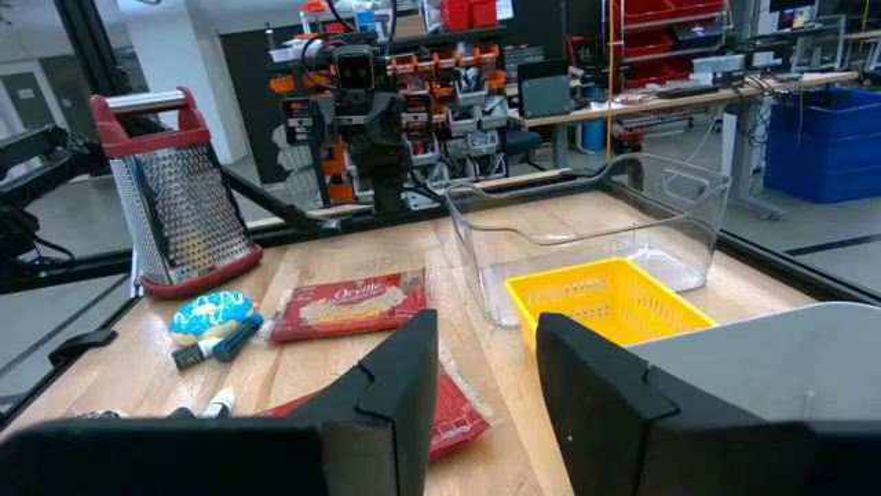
If this photo were turned upside down, would the blue-frosted donut show up to the right or left of the red popcorn packet @ column 365, row 305? Return JSON.
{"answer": "right"}
With the camera looking straight north, which compass direction, east or west, leads from the red popcorn packet @ column 365, row 305 toward the blue-frosted donut? Return JSON.
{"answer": "west"}
Suppose the arm on whichever side of the frame is closer handles the basket @ column 603, row 294. Is that the left-side arm? Return JSON.
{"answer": "no"}
To hold on to the part of the basket @ column 603, row 294 with a single half-width crop, which side should I cut away, right or left? Return JSON.
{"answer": "left"}
